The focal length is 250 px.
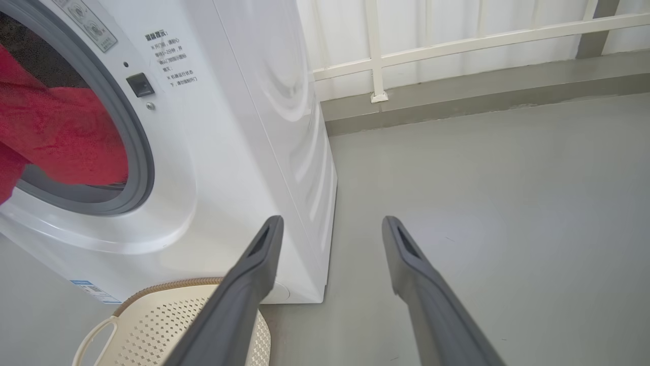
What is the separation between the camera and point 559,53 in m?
0.934

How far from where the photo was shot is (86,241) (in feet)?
1.414

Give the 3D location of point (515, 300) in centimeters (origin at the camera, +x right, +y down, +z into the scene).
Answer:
(32.2, 19.9, 41.0)

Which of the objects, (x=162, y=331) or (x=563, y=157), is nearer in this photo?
(x=162, y=331)

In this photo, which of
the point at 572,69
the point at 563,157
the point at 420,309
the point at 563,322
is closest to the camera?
the point at 420,309

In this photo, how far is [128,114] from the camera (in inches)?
10.94

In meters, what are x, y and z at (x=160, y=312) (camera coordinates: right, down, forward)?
(-0.315, 0.254, 0.475)

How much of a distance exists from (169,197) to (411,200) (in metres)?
0.541

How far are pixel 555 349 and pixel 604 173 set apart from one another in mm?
470

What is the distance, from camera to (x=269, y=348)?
43.1 cm

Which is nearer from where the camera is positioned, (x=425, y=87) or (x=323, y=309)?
(x=323, y=309)

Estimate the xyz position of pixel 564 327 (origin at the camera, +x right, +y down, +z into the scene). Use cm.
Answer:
(36.5, 22.2, 36.2)

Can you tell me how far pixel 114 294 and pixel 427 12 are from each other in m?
1.242

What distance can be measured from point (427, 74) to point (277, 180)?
39.28 inches

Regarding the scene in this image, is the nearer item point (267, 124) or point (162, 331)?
point (267, 124)

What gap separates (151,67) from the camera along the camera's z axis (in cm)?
22.1

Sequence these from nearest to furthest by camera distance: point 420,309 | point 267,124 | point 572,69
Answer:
point 420,309, point 267,124, point 572,69

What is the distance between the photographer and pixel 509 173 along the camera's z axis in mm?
643

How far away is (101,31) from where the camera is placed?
22.2 cm

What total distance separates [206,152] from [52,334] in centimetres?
75.6

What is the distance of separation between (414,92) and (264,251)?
1.098 metres

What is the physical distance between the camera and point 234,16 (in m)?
0.258

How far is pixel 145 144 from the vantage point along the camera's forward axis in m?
0.300
